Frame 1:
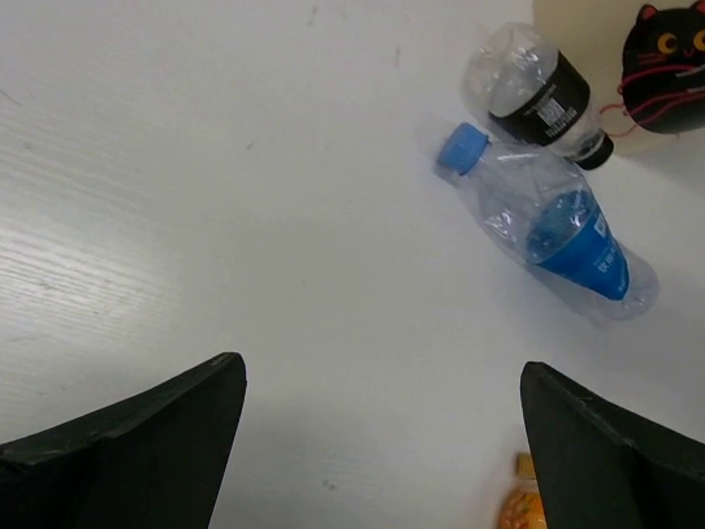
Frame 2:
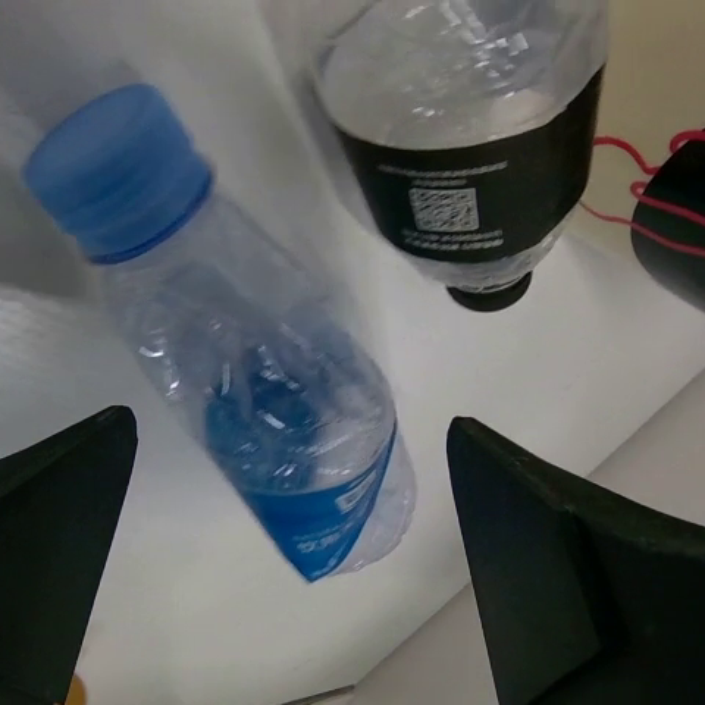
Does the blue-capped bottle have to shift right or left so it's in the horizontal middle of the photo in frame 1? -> Left.
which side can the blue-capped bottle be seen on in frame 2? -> Left.
